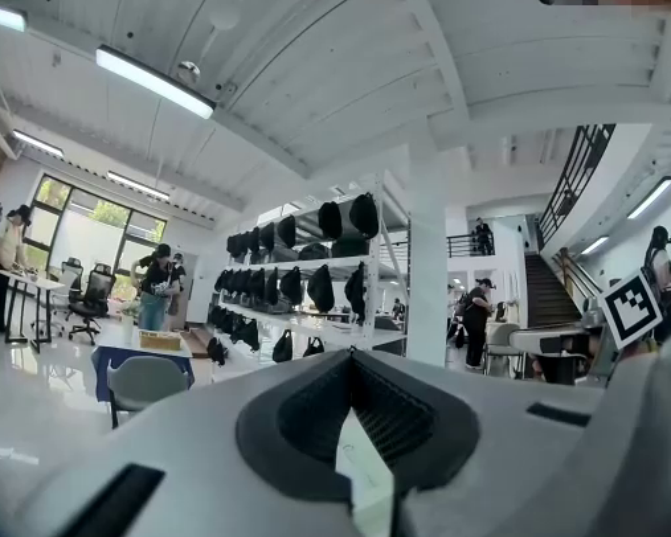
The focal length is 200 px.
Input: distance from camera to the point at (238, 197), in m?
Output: 3.491 m
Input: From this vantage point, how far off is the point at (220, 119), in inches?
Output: 59.5 in
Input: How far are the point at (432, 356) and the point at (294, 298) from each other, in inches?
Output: 37.4 in
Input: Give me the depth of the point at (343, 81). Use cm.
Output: 123.3 cm
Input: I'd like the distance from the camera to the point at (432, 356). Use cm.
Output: 112.9 cm
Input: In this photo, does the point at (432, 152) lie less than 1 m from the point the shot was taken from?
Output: no
